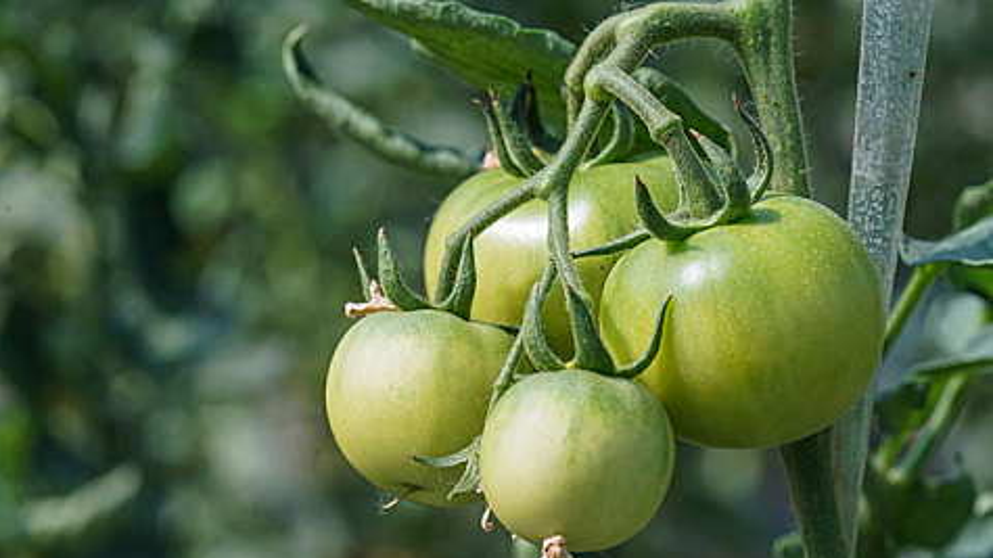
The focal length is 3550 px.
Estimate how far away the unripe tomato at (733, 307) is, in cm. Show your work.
Edges: (599, 321), (885, 321)
True span ≈ 6.1 cm
Span in pixels = 885 - 599 = 286 px
Depth = focal length × true span / span in pixels = 3550 × 6.1 / 286 = 75.7 cm
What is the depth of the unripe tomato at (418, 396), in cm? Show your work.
Edges: (421, 310), (421, 504)
True span ≈ 4.2 cm
Span in pixels = 504 - 310 = 194 px
Depth = focal length × true span / span in pixels = 3550 × 4.2 / 194 = 76.9 cm
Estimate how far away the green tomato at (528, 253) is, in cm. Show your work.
Edges: (437, 207), (676, 207)
True span ≈ 5.4 cm
Span in pixels = 676 - 437 = 239 px
Depth = focal length × true span / span in pixels = 3550 × 5.4 / 239 = 80.2 cm
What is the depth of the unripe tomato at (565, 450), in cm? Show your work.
Edges: (479, 457), (675, 457)
True span ≈ 4.1 cm
Span in pixels = 675 - 479 = 196 px
Depth = focal length × true span / span in pixels = 3550 × 4.1 / 196 = 74.3 cm
